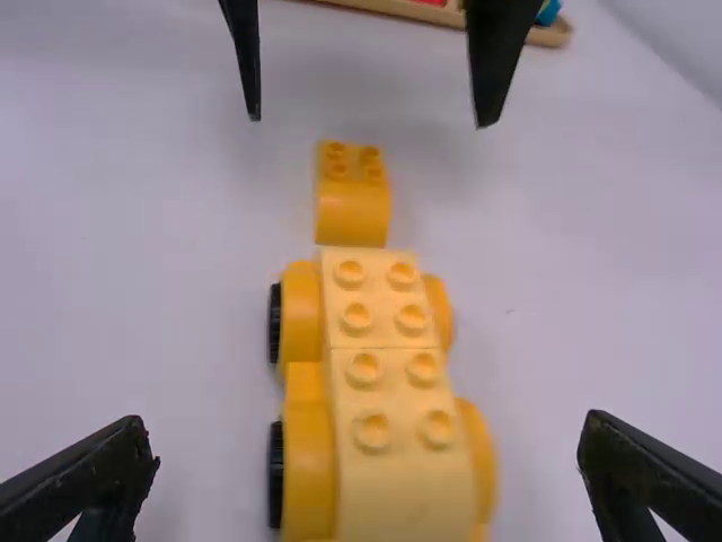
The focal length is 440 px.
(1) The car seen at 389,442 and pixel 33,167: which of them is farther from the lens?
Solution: pixel 33,167
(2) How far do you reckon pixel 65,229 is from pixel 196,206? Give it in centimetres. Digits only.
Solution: 5.1
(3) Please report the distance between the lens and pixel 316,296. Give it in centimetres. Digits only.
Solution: 13.3
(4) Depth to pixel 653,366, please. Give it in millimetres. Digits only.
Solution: 189
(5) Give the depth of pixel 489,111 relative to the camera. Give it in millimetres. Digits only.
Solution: 183
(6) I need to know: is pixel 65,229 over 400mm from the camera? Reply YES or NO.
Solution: NO
